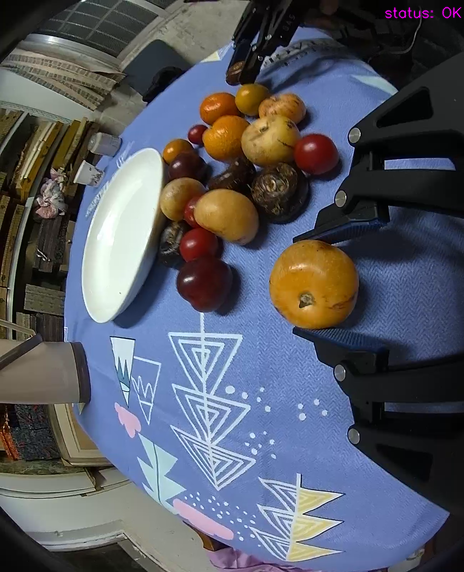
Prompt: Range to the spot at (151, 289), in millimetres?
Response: 235 millimeters

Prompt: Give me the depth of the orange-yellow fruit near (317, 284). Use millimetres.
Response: 90 millimeters

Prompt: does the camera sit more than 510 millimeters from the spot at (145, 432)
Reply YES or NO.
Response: NO

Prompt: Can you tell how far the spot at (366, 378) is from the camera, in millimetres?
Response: 61 millimeters

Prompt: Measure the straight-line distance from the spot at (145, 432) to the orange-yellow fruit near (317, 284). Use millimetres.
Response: 289 millimeters

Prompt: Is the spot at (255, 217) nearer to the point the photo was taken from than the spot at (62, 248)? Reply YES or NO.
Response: YES

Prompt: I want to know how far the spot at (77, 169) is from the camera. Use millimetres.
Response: 1023 millimeters

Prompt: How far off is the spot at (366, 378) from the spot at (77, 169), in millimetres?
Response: 1724 millimeters

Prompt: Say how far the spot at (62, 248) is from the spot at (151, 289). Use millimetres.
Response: 1372 millimeters

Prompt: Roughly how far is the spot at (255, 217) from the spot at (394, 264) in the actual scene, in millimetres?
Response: 93 millimeters

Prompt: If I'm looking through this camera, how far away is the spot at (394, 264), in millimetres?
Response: 103 millimeters

